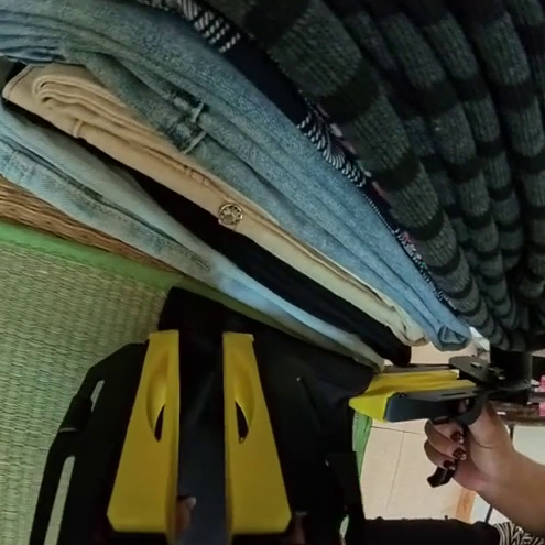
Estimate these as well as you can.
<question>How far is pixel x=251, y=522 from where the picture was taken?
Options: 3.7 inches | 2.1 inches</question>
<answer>2.1 inches</answer>
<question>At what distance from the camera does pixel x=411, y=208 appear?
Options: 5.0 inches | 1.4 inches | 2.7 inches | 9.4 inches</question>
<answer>5.0 inches</answer>
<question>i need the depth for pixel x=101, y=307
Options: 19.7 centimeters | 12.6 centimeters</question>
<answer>19.7 centimeters</answer>
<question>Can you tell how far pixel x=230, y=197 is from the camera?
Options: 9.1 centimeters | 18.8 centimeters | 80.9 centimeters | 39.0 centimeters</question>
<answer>18.8 centimeters</answer>
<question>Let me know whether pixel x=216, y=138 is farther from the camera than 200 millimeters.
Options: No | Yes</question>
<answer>No</answer>
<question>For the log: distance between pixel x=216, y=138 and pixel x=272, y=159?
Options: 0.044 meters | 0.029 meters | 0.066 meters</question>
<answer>0.029 meters</answer>
